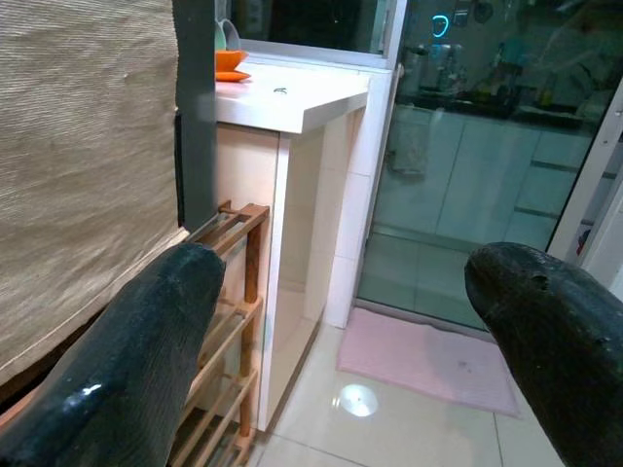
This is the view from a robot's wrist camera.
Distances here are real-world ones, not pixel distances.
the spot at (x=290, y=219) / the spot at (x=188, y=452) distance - 42.9 cm
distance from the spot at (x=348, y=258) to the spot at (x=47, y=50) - 105.0 cm
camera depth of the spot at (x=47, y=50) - 24.2 cm
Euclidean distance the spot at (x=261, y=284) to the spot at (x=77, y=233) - 45.0 cm
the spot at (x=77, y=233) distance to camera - 29.4 cm
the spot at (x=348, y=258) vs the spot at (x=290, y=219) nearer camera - the spot at (x=290, y=219)
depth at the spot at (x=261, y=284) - 72.5 cm
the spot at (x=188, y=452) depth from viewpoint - 64.4 cm
